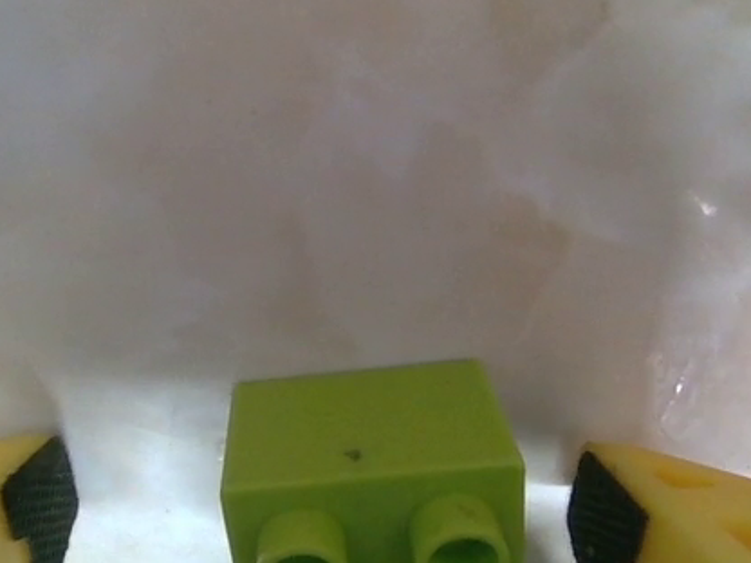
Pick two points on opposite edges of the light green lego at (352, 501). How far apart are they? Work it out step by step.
Real span ≈ 3.1 cm
Edge pixels: (222, 501), (524, 501)
Apparent span = 524 − 222 = 302 px
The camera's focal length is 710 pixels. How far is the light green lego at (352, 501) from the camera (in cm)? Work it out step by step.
Depth = focal length × real span / apparent span = 710 × 3.1 / 302 = 7.3 cm
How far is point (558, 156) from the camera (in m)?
0.080
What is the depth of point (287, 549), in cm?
6.8
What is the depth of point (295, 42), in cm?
7.4
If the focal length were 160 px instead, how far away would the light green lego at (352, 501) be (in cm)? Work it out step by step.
Depth = focal length × real span / apparent span = 160 × 3.1 / 302 = 1.6 cm
